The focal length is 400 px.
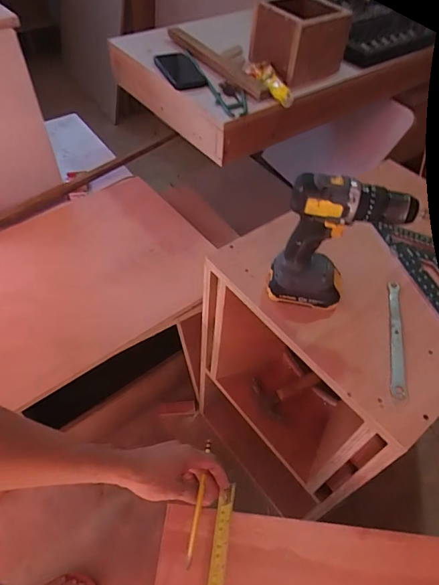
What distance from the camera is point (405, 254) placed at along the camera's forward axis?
735 mm

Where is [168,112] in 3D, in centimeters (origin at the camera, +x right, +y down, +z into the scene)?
(-12.6, -44.4, 98.0)

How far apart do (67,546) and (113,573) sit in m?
0.143

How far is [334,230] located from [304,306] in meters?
0.145

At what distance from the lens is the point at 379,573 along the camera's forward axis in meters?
0.524

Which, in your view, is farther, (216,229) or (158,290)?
(216,229)

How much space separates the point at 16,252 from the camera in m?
0.921

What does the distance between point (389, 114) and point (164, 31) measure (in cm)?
69.9

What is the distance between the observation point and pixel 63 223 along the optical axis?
0.993 m

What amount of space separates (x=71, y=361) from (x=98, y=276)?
222mm

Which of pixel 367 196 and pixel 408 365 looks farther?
pixel 408 365

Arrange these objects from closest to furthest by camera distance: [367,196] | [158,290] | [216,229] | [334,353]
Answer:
[367,196] < [334,353] < [158,290] < [216,229]

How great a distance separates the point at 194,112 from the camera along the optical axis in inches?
36.63

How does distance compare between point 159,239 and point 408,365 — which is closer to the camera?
point 408,365

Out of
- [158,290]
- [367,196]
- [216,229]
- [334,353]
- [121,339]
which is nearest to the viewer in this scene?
[367,196]

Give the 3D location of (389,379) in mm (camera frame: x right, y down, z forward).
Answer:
(246, 125, 575)

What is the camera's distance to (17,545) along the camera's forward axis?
102.0 centimetres

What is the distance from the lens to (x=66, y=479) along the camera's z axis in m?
0.425

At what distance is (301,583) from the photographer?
52.0 centimetres

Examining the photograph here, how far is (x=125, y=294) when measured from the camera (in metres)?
0.885

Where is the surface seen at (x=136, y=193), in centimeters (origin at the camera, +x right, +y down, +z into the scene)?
(-22.7, -27.1, 108.4)

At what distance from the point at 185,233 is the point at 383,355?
0.564m

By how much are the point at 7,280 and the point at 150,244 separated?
324mm
